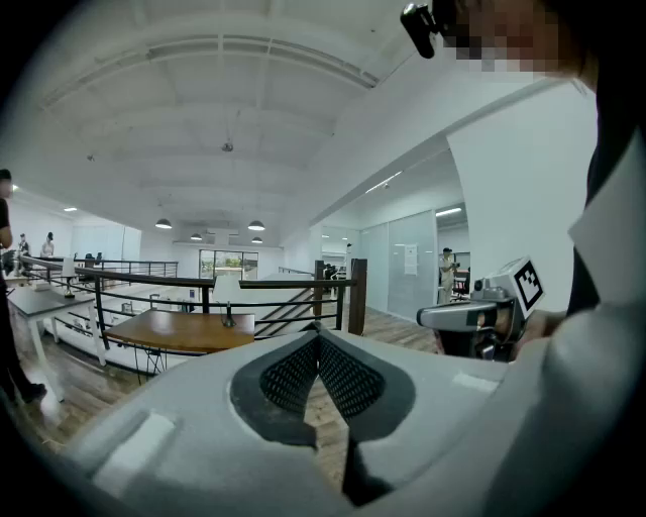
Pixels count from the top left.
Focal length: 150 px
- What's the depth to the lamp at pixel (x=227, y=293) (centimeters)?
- 94.1 centimeters.
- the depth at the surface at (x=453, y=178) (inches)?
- 79.9 inches.
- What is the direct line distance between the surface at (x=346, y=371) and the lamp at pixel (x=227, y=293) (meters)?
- 1.106 meters.
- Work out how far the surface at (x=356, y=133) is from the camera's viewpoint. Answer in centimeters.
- 176.3 centimeters.
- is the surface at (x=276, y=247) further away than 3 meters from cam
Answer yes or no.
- Yes.
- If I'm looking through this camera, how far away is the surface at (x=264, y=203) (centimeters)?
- 526.1 centimeters.
